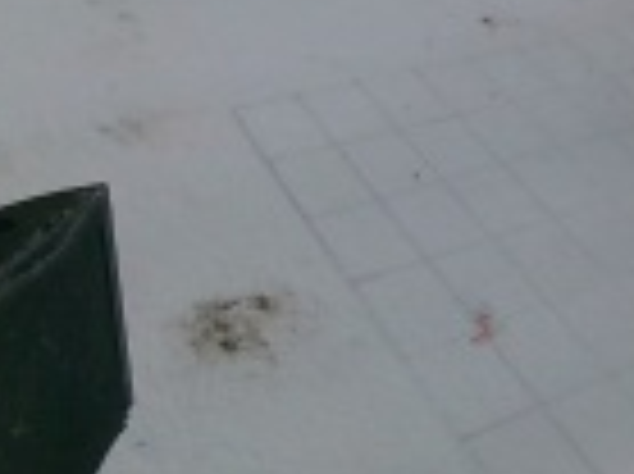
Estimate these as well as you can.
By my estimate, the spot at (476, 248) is 24 centimetres from the camera.
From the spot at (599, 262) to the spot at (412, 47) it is 10 centimetres.
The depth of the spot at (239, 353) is 21 centimetres.
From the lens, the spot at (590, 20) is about 33 centimetres away.
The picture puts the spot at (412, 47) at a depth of 31 centimetres.
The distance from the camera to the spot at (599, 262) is 24 centimetres.
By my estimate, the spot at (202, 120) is 27 centimetres from the camera.
